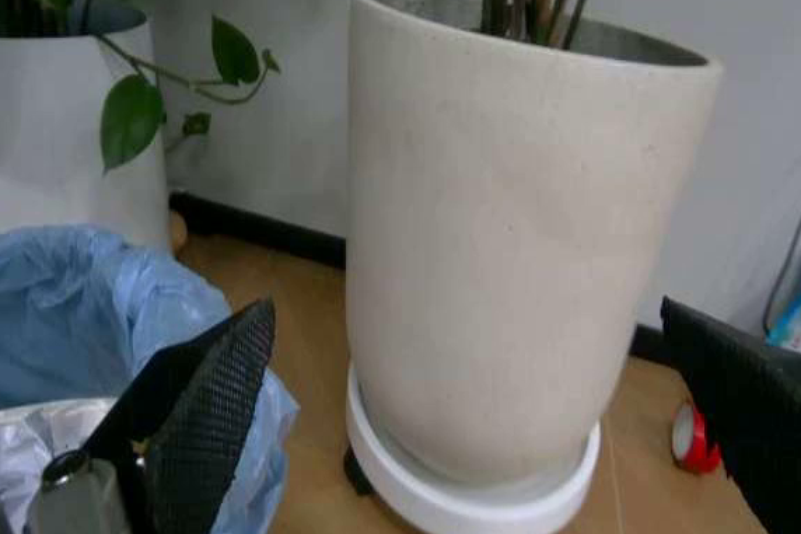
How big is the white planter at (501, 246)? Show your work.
Physical size ≈ 33.8 cm
Endpoints: (349, 220), (651, 273)
Size in pixels = √((651 − 349)² + (273 − 220)²) = 307 px
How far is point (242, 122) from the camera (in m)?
1.045
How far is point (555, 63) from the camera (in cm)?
35.3
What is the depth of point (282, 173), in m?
1.067
